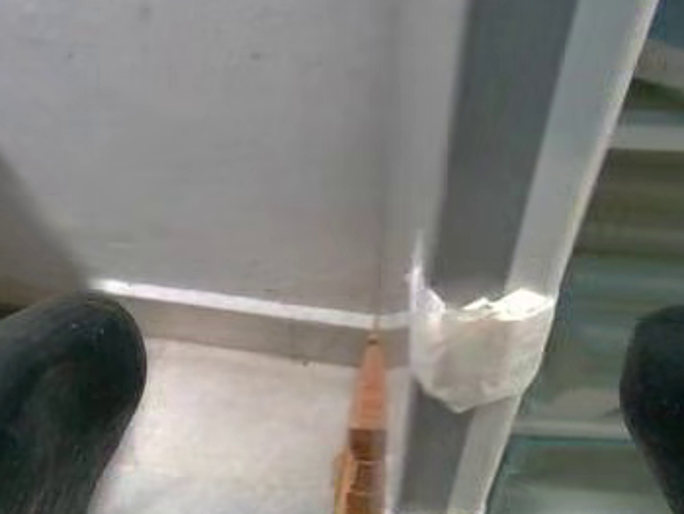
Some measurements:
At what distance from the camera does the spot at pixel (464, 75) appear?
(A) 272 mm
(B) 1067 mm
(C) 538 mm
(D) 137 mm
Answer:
D
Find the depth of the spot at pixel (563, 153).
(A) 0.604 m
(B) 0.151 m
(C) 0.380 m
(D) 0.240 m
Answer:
B
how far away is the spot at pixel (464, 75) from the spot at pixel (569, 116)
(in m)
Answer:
0.022 m.
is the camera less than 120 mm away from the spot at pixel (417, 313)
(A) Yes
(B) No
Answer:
B
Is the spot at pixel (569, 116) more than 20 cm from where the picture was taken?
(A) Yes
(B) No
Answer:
B
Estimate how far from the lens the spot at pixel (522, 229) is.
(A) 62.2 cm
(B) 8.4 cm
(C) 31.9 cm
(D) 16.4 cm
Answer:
D
